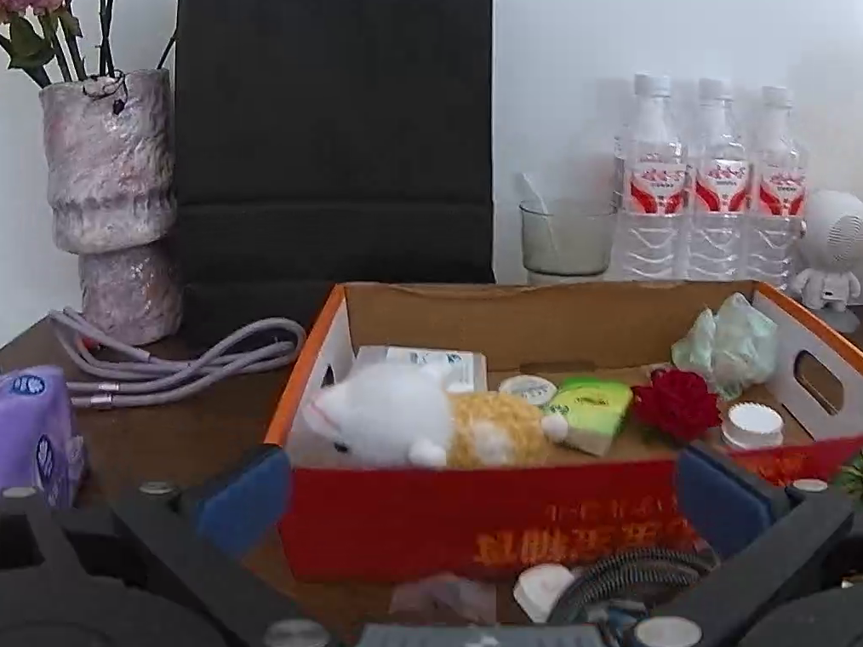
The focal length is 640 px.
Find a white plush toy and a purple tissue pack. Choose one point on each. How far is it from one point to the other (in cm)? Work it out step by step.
White plush toy: at (390, 413), depth ≈ 24.1 cm
Purple tissue pack: at (16, 436), depth ≈ 24.2 cm
Offset across the image ≈ 19.2 cm
Depth offset = 24.2 − 24.1 = 0.1 cm
Total distance = √(offset across the image² + depth offset²) = √(19.2² + 0.1²) = 19.2 cm
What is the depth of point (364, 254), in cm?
47.7
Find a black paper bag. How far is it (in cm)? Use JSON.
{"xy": [333, 94], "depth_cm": 44.2}
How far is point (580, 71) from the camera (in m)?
0.543
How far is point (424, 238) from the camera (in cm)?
47.4
